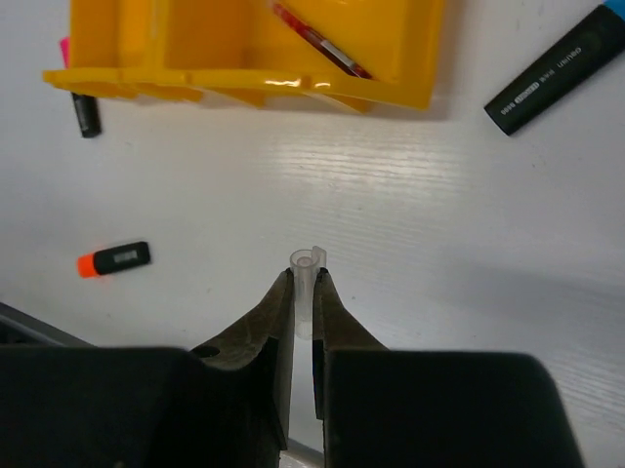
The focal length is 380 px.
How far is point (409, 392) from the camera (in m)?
0.03
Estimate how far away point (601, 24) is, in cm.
19.5
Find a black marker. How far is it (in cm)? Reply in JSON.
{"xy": [553, 73], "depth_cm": 20.7}
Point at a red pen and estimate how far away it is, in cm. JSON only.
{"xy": [318, 39], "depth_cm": 27.5}
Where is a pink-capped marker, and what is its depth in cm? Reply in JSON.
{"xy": [84, 107], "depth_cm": 40.4}
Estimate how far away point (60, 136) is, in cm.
44.9
